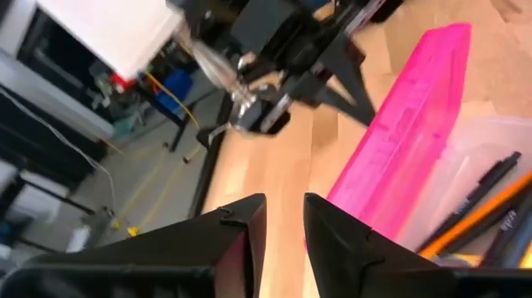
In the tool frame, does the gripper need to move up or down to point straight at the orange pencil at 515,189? down
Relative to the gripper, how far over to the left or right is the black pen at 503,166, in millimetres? 237 right
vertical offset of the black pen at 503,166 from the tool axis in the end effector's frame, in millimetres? 44 down
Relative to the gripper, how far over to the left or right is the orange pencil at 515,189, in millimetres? 233 right
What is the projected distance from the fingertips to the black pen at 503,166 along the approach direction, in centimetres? 16.4
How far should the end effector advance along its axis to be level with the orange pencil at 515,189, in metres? 0.141
